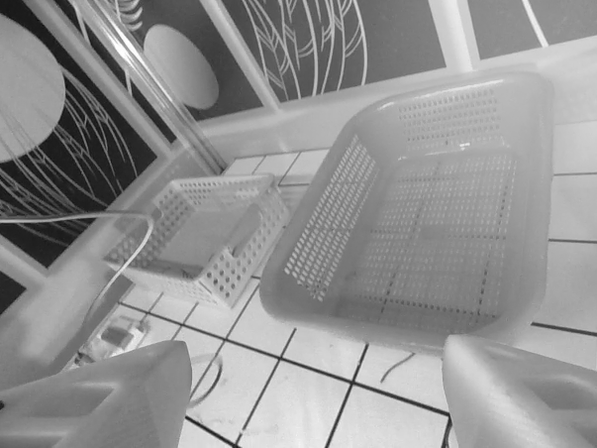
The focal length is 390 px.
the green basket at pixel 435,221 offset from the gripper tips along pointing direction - 36.6 centimeters
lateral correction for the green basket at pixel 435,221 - right 15.8 centimeters
